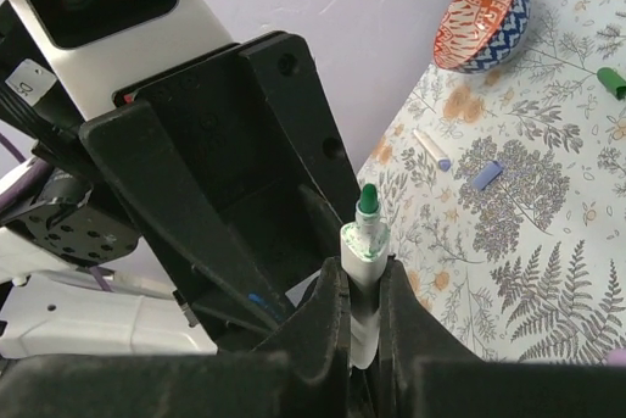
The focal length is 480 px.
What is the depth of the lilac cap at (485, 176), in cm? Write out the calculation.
Physical size ≈ 3.4 cm
Edges: (474, 188), (500, 162)
Apparent size = √((500 - 474)² + (188 - 162)²) = 37 px
Distance from the camera = focal length · physical size / apparent size = 480 · 3.4 / 37 = 44.1 cm
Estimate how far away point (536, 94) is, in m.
0.44
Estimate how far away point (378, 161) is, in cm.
67.1
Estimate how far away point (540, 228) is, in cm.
37.8
